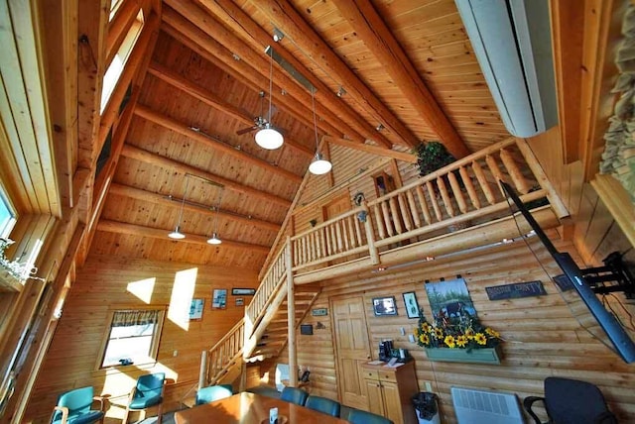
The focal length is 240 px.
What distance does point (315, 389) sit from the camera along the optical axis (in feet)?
19.5

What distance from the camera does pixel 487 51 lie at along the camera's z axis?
3.28 feet

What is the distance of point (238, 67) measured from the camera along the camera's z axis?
4562 millimetres

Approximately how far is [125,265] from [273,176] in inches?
194

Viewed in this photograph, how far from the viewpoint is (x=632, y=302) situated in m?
1.91

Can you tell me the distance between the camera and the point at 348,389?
5.26 meters

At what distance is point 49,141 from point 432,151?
4595mm

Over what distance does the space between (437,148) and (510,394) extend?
3877mm

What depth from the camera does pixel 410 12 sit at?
2.21 metres

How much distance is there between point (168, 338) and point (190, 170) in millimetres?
4746

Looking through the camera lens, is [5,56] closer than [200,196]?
Yes

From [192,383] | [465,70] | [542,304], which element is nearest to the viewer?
[465,70]

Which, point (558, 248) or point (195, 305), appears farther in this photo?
point (195, 305)

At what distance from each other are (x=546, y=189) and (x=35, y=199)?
4669 millimetres

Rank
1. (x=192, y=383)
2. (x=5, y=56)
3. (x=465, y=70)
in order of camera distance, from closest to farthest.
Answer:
(x=5, y=56)
(x=465, y=70)
(x=192, y=383)

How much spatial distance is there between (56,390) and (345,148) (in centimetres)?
889

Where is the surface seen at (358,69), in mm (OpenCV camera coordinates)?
(609, -2106, 3549)

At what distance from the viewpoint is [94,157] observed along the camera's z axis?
229 centimetres

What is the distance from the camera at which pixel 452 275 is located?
4.25m

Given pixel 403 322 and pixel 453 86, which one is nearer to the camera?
pixel 453 86

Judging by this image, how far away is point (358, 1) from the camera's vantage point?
2201mm

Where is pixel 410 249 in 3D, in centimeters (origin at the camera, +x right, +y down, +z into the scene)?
(139, 56, 359)

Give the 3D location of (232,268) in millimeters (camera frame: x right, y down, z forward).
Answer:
(-3072, 2066, 8688)
